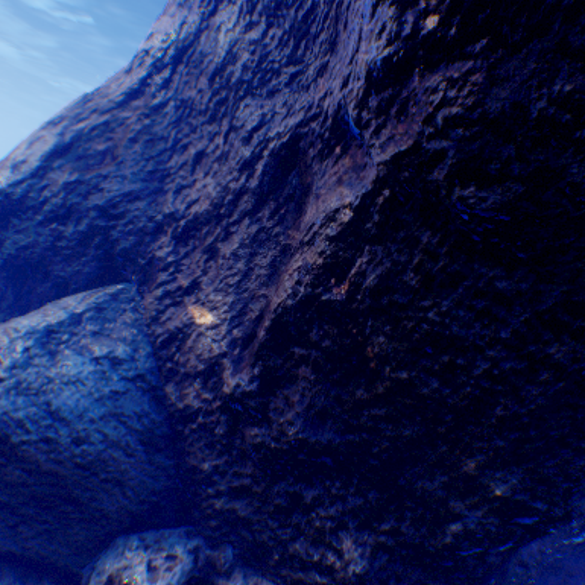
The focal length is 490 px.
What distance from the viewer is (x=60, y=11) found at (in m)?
20.1

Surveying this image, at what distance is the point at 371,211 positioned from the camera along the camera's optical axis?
236 cm

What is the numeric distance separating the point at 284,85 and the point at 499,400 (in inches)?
98.7

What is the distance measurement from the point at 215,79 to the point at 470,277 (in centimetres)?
286

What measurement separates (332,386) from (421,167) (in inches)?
54.3

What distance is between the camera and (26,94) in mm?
38789

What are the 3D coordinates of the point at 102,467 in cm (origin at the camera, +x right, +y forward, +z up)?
(-135, 368, -124)

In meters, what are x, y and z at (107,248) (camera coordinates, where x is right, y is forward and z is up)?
(-1.66, 4.50, 0.41)

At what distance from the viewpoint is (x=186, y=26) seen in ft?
14.1

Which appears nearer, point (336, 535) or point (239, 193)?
point (336, 535)

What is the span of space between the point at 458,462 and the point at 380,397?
512 mm

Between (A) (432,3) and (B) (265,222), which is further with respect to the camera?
(B) (265,222)

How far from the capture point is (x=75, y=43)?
928 inches

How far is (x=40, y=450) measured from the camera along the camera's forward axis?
3.63 metres

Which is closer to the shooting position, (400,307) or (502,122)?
(502,122)

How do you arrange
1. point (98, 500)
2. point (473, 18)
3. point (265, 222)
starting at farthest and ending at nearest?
point (98, 500), point (265, 222), point (473, 18)

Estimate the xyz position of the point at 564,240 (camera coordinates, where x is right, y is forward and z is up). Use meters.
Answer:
(1.09, 1.87, 0.21)

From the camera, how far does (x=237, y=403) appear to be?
3.25 metres

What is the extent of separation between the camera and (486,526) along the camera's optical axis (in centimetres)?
264

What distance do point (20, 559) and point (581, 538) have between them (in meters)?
4.29

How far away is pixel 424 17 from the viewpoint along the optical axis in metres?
1.84

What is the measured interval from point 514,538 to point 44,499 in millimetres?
3199

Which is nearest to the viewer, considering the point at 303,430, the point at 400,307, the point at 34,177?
the point at 400,307
